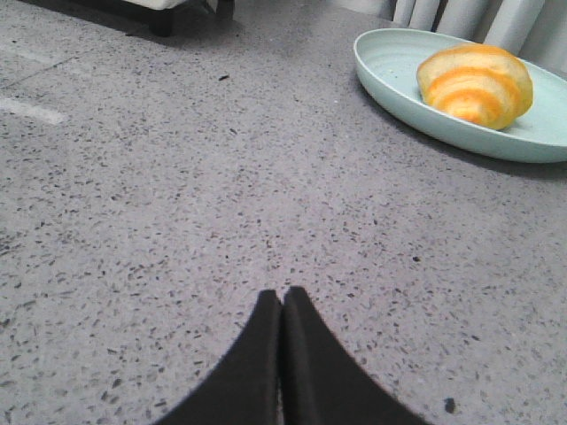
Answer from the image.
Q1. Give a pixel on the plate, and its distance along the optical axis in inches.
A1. 400,75, 15.5 in

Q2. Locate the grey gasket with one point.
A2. I'd need a view that shows the grey gasket, and this one doesn't.

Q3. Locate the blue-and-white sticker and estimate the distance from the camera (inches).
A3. I can't spot any blue-and-white sticker.

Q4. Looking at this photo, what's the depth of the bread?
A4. Maybe 11.9 in.

